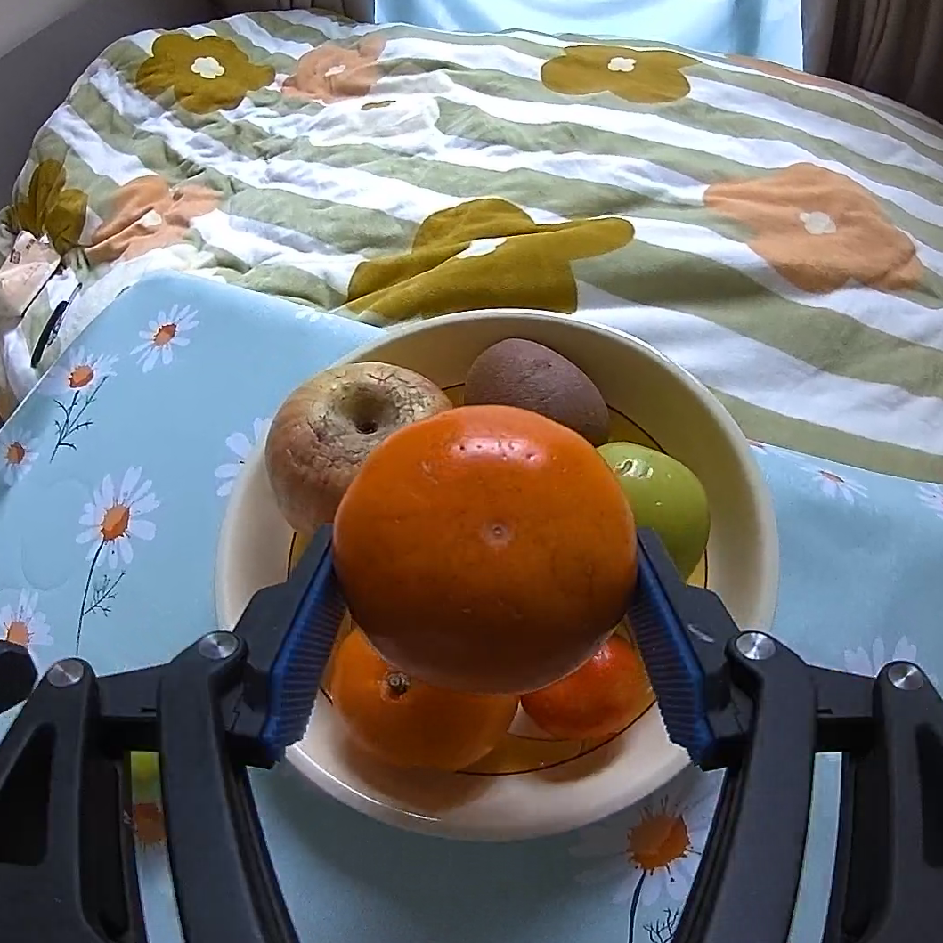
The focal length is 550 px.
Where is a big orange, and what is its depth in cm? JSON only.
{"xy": [487, 569], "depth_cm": 8.7}
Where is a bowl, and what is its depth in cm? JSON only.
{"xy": [536, 786], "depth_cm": 14.0}
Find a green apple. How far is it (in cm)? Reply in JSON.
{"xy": [665, 492], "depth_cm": 15.4}
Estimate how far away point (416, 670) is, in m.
0.093
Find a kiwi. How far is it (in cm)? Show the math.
Location: (516, 372)
Opposite edges: (472, 363), (606, 407)
Size in pixels = sqrt((606 - 472)**2 + (407 - 363)**2) = 141 px
Actual size ~ 5.6 cm
Distance from the camera = focal length * actual size / size in pixels = 550 * 5.6 / 141 = 21.8 cm
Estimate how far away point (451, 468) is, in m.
0.096
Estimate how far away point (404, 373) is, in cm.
19.0
